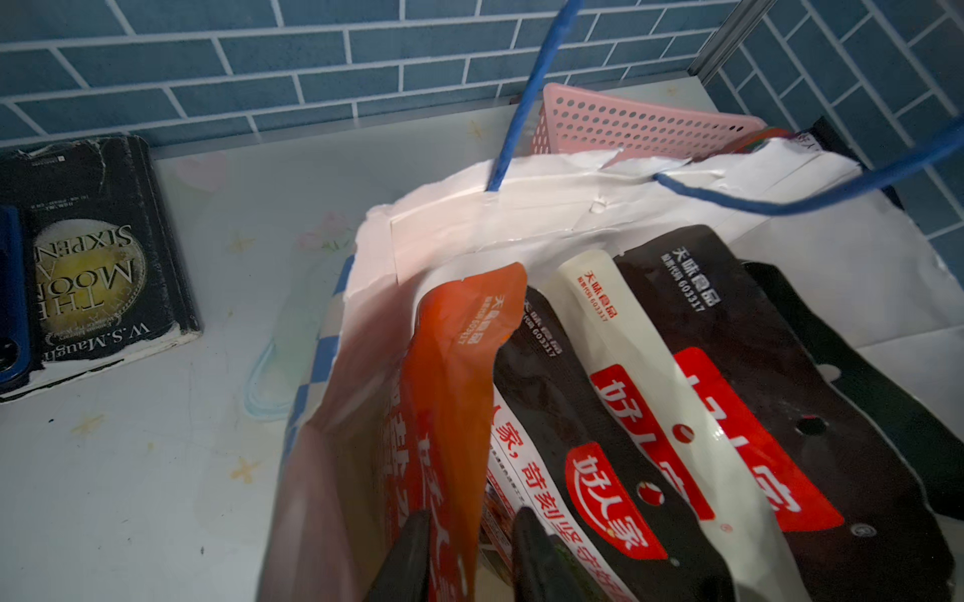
Find the depth of the black paperback book at pixel column 108, row 295. (in mm) Answer: Around 302 millimeters
Is the black paperback book at pixel column 108, row 295 to the gripper's left or to its right? Answer: Left
